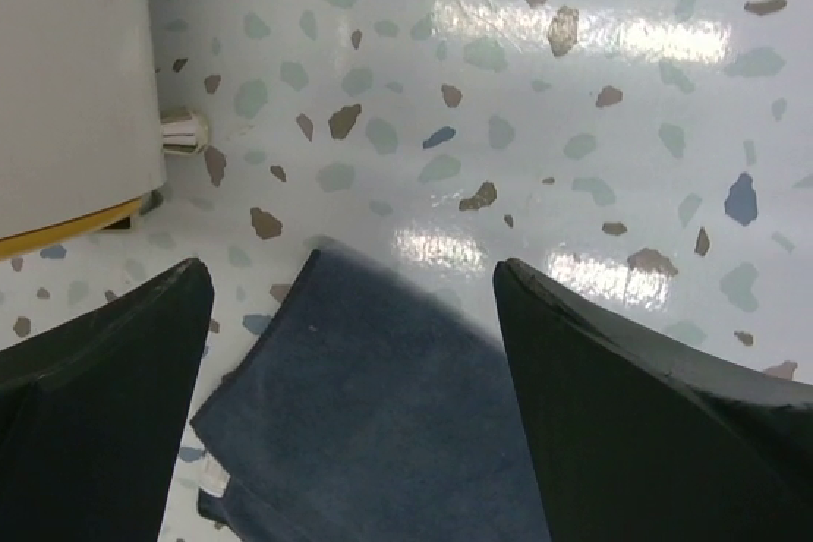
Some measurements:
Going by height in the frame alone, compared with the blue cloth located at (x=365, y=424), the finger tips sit higher.
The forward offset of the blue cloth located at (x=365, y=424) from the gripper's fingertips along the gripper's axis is 19 mm.
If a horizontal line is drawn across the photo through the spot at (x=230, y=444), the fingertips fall above it.
